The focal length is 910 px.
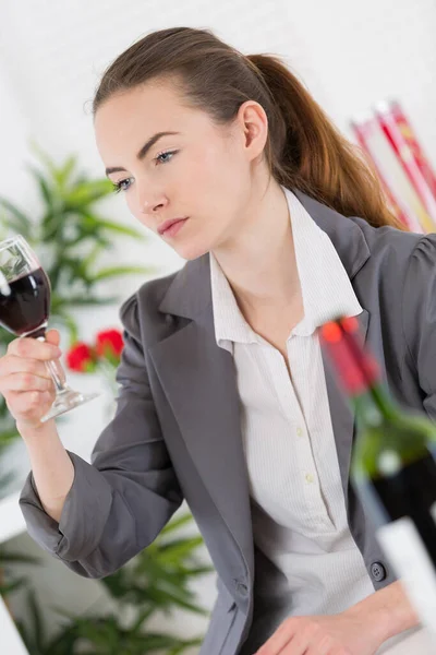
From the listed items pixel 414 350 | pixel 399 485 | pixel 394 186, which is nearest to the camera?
pixel 399 485

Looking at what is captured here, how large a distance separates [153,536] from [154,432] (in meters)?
0.21

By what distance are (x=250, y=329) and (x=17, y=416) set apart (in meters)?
0.51

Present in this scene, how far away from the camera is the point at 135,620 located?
323 centimetres

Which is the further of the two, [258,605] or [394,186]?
[394,186]

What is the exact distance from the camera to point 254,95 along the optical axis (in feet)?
5.87

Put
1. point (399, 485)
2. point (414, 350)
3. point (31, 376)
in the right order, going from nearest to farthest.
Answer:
point (399, 485), point (31, 376), point (414, 350)

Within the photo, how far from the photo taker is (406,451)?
71 cm

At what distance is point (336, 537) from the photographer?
1631mm

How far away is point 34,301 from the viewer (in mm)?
1407

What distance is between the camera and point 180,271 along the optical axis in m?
1.95

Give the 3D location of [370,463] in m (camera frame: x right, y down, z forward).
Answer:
(0.12, 0.11, 0.71)

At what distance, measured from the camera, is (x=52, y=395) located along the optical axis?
142 centimetres

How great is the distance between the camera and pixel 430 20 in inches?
133

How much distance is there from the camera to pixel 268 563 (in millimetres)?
1764

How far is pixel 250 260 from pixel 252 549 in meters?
0.55

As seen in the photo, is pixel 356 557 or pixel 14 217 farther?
pixel 14 217

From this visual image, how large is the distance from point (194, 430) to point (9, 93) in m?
2.34

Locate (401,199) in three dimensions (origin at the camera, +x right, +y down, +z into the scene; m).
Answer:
(0.62, -0.43, 3.05)

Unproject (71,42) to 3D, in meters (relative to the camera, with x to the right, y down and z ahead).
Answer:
(-0.59, -1.14, 3.63)

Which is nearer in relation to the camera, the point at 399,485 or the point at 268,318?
the point at 399,485

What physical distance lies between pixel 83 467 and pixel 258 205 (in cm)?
59

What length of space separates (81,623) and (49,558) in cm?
27
